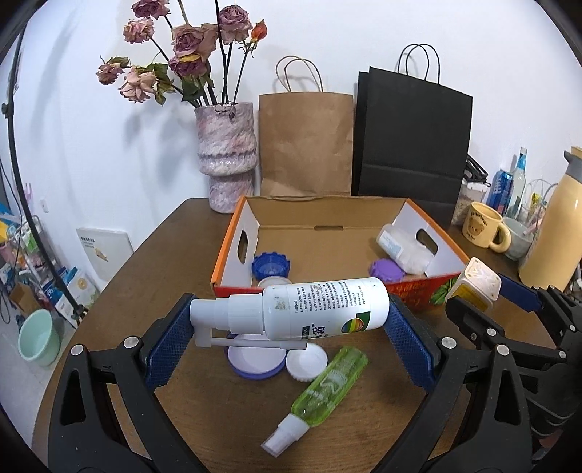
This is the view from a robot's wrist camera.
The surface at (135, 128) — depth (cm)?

49.0 cm

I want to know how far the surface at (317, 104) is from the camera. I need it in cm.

40.0 cm

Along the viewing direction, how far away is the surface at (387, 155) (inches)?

15.4 in

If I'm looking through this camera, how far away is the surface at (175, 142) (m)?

0.511 m

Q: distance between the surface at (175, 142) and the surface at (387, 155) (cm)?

51.8 cm

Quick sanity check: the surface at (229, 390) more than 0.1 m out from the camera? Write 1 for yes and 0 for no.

1

